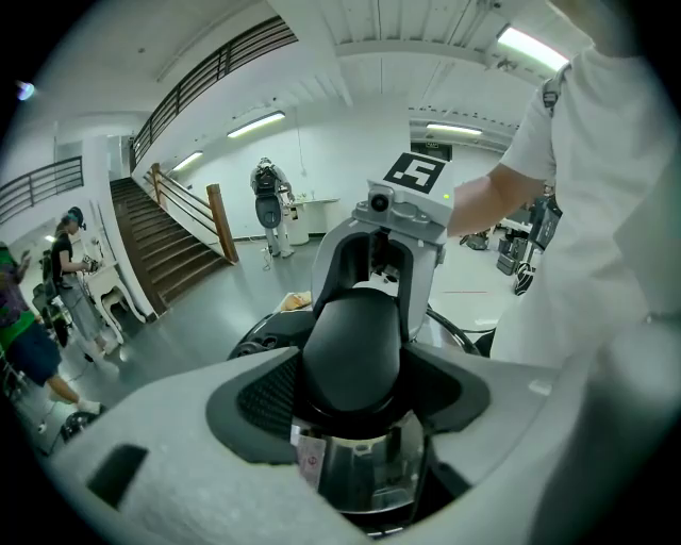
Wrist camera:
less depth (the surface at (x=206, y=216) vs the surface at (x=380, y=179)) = the surface at (x=380, y=179)
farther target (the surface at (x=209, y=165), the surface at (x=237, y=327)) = the surface at (x=209, y=165)
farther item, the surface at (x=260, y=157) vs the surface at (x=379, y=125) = the surface at (x=260, y=157)
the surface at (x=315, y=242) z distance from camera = 9.8 ft
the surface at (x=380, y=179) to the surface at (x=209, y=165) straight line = 16.3 ft
